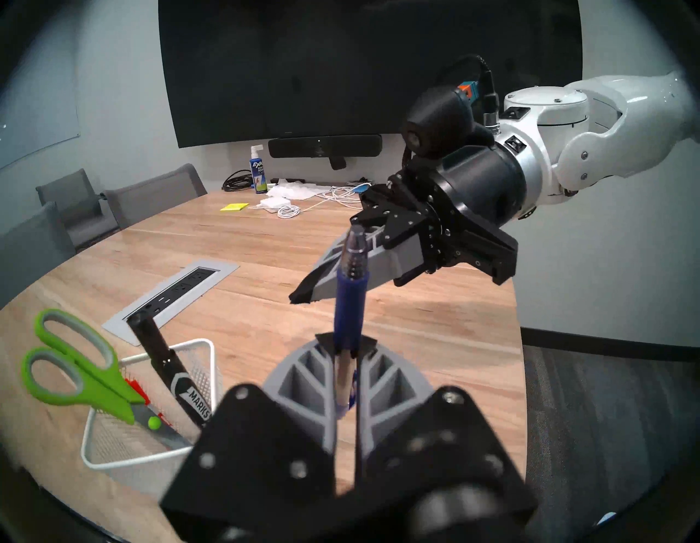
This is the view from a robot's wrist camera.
larger camera distance point <183, 187> or the pen near <349, 299>:
point <183, 187>
d(the pen near <349, 299>, point <135, 69>):
80.4 inches
point <250, 196> z distance from camera:
41.9 inches
distance camera to point <135, 69>:
47.4 inches
line length point <347, 262> to point <183, 187>:
51.2 inches
farther from camera (point <347, 262> vs point <255, 33>):
point <255, 33>
point <185, 124> or point <329, 52> farther away:
point <185, 124>
Euclidean distance point <185, 124> to point <255, 33>:
21.7 inches
